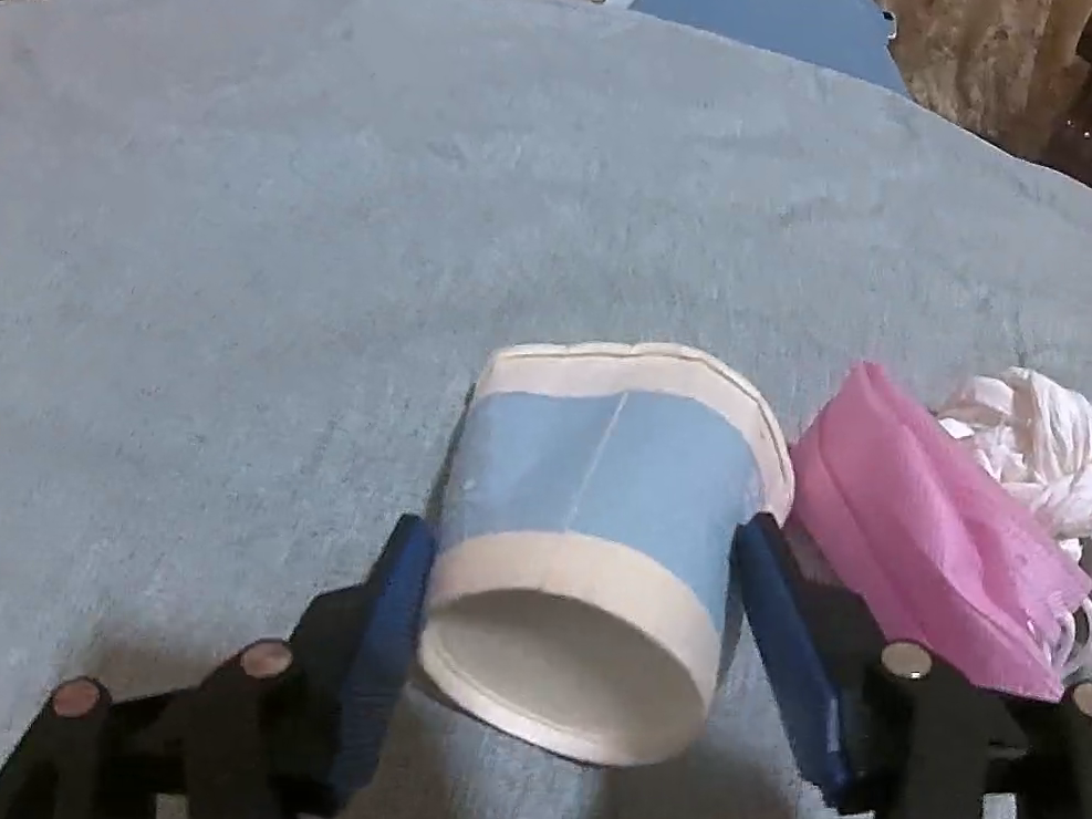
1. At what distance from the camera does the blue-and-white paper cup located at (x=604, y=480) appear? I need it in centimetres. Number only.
11.2
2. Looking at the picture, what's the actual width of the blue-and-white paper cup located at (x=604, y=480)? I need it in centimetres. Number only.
5.1
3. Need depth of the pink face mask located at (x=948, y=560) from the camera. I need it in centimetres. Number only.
11.6
